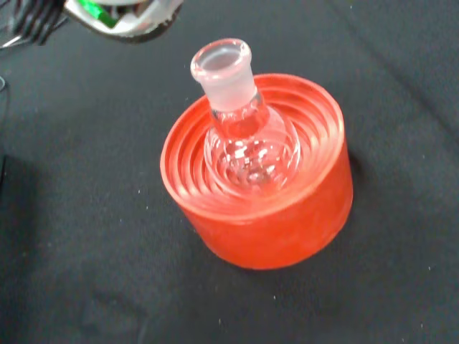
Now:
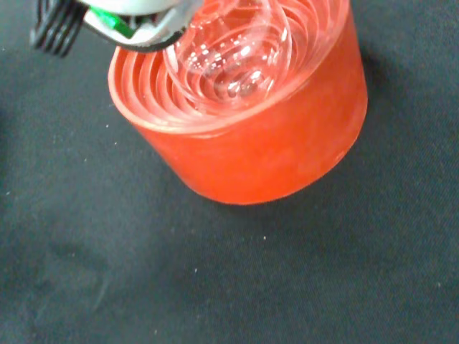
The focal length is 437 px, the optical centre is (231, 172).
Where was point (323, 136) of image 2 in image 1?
[322, 224]
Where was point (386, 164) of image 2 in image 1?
[366, 246]
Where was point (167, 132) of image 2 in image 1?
[211, 218]
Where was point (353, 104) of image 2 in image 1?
[344, 200]
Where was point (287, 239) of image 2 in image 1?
[292, 300]
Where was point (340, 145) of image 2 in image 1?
[333, 229]
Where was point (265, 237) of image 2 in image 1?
[274, 297]
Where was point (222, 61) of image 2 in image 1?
[250, 163]
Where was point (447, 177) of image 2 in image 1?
[410, 260]
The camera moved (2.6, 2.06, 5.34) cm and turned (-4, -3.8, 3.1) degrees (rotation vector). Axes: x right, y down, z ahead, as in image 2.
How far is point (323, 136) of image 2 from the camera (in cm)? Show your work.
In image 1: (322, 224)
Lens distortion: small
With the camera's turn undone = (322, 224) rotated by (4, 3.8, -3.1) degrees = (354, 188)
Shift in y = 188 - 136 = 52 px
Pixels from centre = 188 - 172 = 16 px
Depth = (focal length * move down - pixels from centre * move ahead) / shift = (437 * 2.06 - 16 * 5.34) / 52 = (900.22 - 85.44) / 52 = 814.78 / 52 = 15.7 cm
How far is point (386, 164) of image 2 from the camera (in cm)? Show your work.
In image 1: (366, 246)
Lens distortion: small
With the camera's turn undone = (366, 246) rotated by (4, 3.8, -3.1) degrees = (400, 208)
Shift in y = 208 - 164 = 44 px
Pixels from centre = 208 - 172 = 36 px
Depth = (focal length * move down - pixels from centre * move ahead) / shift = (437 * 2.06 - 36 * 5.34) / 44 = (900.22 - 192.24) / 44 = 707.98 / 44 = 16.1 cm
